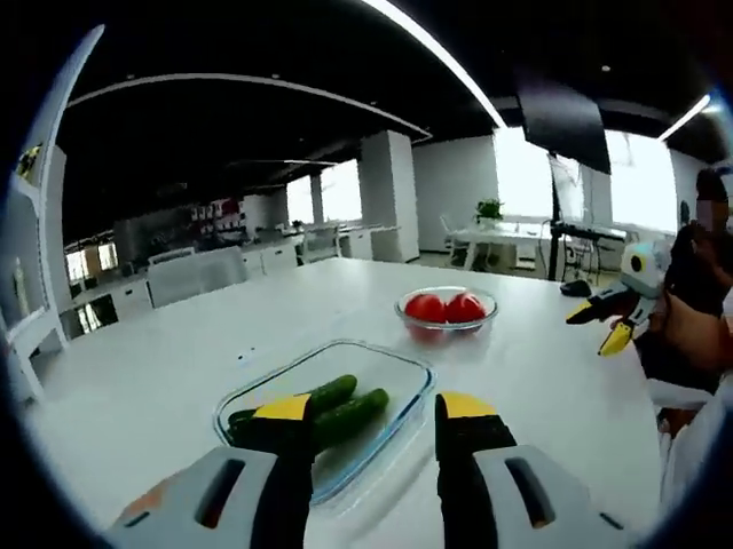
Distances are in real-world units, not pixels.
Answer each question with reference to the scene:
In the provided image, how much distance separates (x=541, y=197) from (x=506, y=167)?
0.85m

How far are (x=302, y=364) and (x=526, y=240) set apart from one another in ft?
6.63

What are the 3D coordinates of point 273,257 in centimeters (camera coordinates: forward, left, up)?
(223.8, 99.7, 19.8)

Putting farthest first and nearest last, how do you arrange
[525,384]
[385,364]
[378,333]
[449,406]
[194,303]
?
[194,303] → [378,333] → [385,364] → [525,384] → [449,406]

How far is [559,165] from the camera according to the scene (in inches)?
25.30

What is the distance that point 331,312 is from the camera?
53.0cm

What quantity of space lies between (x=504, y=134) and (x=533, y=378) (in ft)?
15.90

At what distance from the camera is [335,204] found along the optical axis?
19.652ft

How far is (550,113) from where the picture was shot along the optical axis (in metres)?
0.47

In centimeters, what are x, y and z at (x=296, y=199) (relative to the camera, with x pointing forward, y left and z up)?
(624.0, 217.3, 218.1)

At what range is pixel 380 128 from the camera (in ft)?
13.37

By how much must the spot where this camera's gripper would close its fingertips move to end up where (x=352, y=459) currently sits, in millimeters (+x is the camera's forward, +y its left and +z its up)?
(51, 18, -115)

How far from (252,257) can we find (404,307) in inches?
82.75

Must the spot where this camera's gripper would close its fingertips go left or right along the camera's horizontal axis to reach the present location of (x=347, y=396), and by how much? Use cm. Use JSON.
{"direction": "left", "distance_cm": 2.6}

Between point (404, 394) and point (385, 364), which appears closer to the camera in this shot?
point (404, 394)

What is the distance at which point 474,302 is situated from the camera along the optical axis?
360mm

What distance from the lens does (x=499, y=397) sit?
23.0 centimetres

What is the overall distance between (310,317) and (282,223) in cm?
635.6

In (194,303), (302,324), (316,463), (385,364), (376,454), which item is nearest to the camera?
(376,454)

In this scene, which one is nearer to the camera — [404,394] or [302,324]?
[404,394]

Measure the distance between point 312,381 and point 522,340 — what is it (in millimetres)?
327

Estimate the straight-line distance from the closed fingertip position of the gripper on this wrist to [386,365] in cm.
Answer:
21.4

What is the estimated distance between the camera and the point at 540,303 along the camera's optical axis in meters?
0.46

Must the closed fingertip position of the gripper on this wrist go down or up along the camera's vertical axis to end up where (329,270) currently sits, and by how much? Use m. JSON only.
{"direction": "up", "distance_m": 0.081}

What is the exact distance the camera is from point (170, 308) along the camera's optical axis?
61.9 cm

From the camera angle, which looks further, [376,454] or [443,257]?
[443,257]

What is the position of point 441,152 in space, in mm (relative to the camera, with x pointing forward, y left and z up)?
(4419, -1399, 2609)
